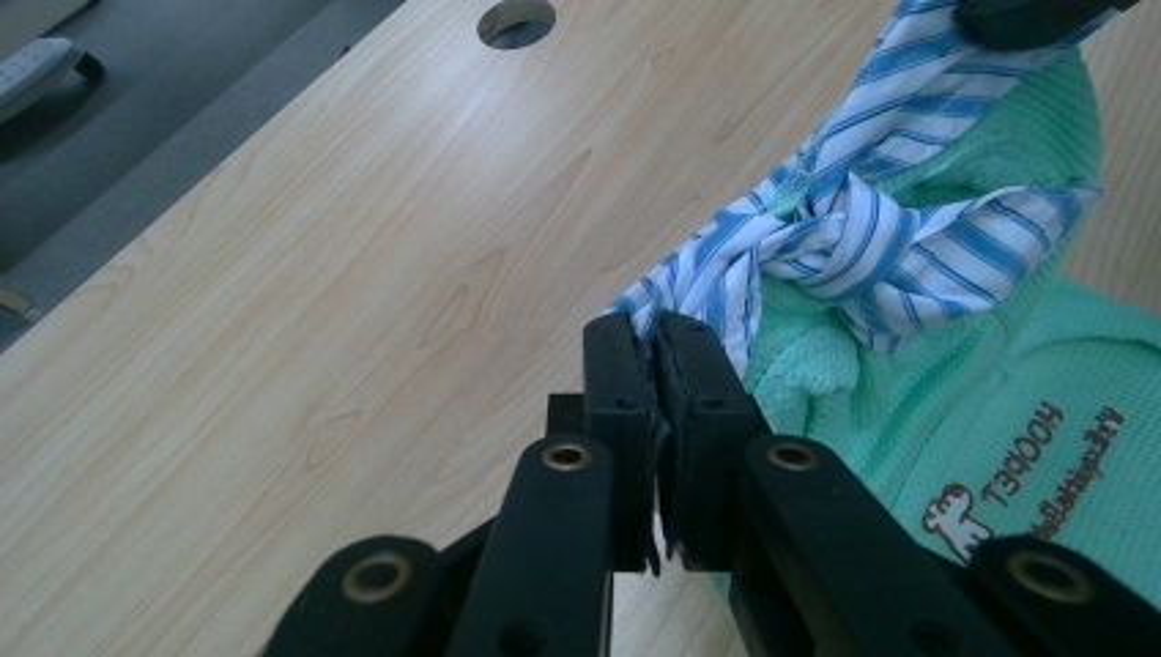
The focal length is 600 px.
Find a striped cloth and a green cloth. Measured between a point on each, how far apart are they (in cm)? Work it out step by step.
Striped cloth: at (913, 266), depth ≈ 10.8 cm
Green cloth: at (992, 425), depth ≈ 20.8 cm
Offset in the image plane ≈ 9.6 cm
Depth offset = 20.8 - 10.8 = 10.0 cm
Distance = √(offset in the image plane² + depth offset²) = √(9.6² + 10.0²) = 13.9 cm
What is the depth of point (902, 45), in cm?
11.4
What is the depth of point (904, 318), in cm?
10.8
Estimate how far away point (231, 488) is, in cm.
25.1
